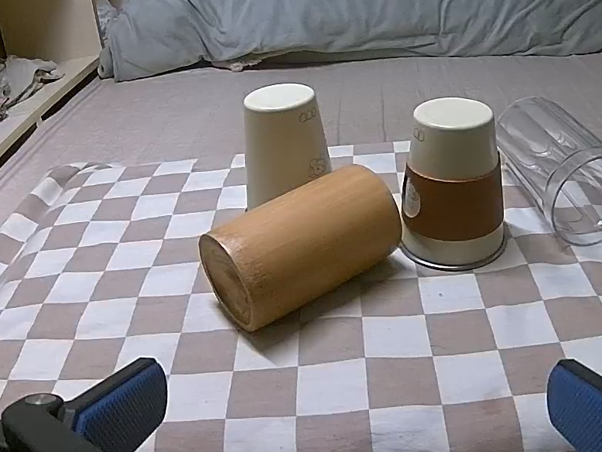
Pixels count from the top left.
Prompt: Before grasping, the arm should get the checkered cloth at pixel (395,399) into the image centre. Should the camera yaw right or left?
(a) left
(b) right
Response: (b)

Prompt: Suppose the photo fades out column by column, beginning on the left. Is the checkered cloth at pixel (395,399) gone before the middle of the picture?
(a) yes
(b) no
Response: (b)

